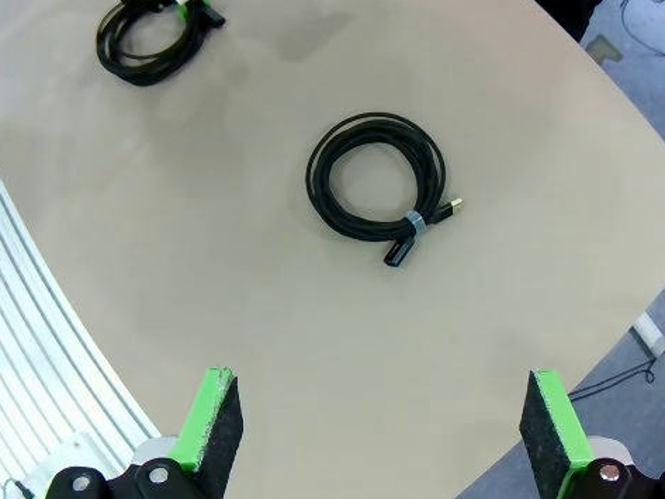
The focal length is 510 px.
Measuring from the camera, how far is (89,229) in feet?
1.574

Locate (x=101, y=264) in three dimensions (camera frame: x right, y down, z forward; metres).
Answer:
(-0.230, 0.015, 0.474)

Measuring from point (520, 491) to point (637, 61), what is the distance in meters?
1.443

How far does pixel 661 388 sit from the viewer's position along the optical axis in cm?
127.7

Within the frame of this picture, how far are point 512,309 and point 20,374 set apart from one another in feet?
2.071

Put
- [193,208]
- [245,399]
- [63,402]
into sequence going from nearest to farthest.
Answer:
1. [245,399]
2. [193,208]
3. [63,402]

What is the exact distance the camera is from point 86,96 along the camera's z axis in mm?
505

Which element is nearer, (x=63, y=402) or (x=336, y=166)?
(x=336, y=166)

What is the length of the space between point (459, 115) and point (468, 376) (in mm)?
254

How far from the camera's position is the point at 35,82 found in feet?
1.677

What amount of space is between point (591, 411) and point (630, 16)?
136.1cm

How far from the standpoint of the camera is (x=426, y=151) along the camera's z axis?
0.466 m

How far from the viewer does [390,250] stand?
45.8 cm

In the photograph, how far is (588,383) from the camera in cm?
129.8

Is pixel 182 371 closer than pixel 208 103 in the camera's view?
Yes

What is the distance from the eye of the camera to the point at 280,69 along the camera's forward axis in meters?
0.502

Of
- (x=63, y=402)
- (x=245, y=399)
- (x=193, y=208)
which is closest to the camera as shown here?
(x=245, y=399)

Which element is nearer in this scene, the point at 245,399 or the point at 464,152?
the point at 245,399

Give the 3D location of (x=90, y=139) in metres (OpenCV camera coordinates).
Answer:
(-0.259, -0.116, 0.496)

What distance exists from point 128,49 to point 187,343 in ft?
1.076

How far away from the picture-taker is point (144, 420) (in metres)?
0.585

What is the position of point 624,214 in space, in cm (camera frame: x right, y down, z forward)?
(30.2, -3.8, 47.0)

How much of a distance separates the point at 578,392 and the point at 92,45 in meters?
1.406
